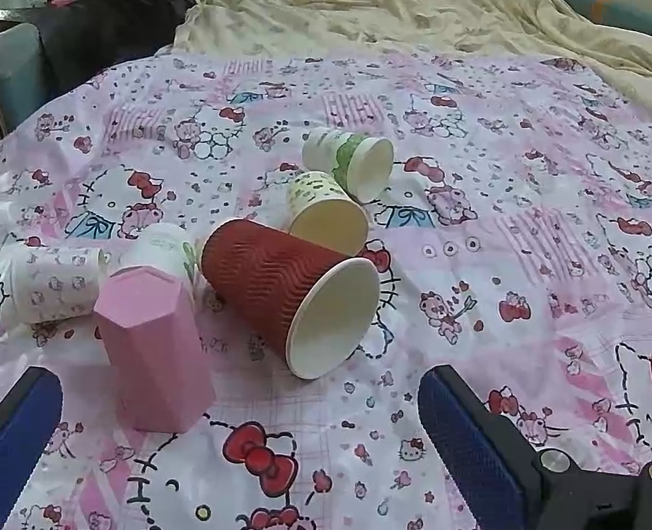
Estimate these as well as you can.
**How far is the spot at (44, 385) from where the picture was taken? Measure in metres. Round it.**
0.09 metres

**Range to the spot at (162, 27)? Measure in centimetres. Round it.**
106 centimetres

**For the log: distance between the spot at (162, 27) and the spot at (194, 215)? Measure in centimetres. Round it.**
94 centimetres

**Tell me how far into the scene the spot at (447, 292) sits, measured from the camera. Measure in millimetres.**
361 millimetres

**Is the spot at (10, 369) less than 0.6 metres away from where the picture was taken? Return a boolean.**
true

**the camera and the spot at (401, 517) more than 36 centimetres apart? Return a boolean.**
false

